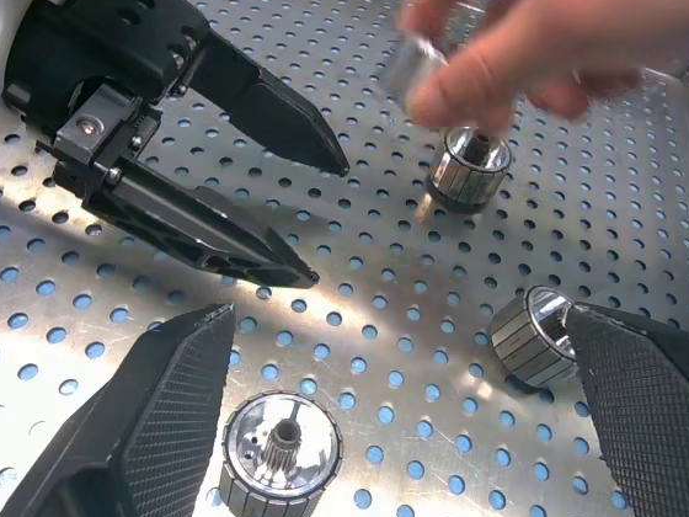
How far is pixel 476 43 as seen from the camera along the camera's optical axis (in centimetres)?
13.6

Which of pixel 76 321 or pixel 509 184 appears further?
pixel 509 184

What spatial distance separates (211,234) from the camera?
161 mm

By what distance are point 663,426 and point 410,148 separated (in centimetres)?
21.9

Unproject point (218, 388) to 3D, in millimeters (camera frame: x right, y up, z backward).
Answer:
(-24, -25, -92)

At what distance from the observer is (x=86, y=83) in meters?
0.142

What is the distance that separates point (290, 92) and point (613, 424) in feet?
0.571

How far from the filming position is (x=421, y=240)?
0.763ft

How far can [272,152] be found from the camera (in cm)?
22.9

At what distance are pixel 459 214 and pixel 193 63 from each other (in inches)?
5.63

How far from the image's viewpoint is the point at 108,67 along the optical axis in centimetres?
14.0

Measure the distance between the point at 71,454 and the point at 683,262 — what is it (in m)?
0.299

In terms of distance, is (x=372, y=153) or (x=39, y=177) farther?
(x=372, y=153)

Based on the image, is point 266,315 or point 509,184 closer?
point 266,315

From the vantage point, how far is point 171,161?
0.740 ft

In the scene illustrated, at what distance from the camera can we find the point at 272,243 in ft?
0.553

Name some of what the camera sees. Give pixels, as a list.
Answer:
- blurred roller [418,62]

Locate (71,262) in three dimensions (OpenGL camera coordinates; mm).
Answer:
(-107, -2, -189)
